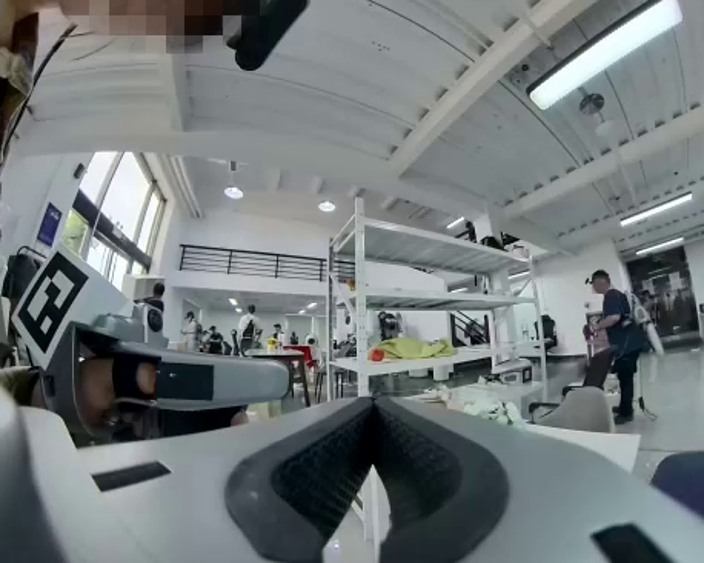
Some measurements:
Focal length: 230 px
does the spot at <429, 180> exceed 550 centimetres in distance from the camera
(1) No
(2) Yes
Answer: 1
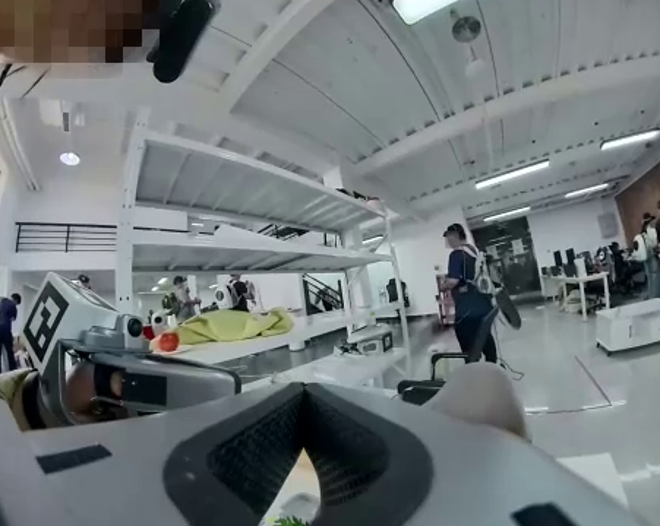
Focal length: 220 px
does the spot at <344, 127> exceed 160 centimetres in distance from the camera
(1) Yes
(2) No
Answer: 1
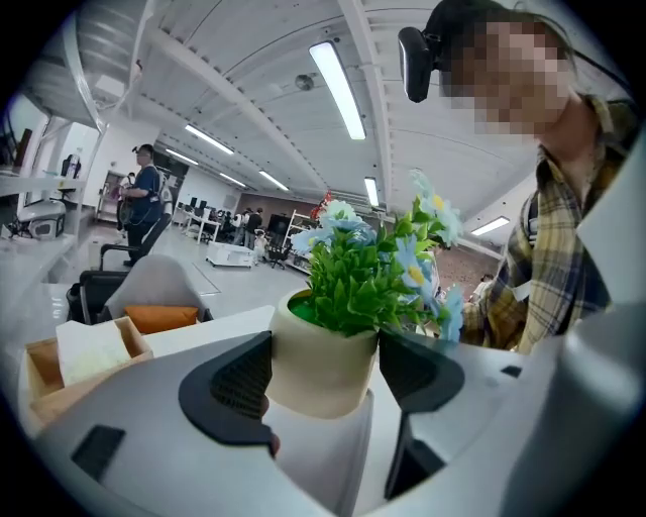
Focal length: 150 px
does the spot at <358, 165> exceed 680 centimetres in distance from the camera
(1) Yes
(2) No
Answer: 2
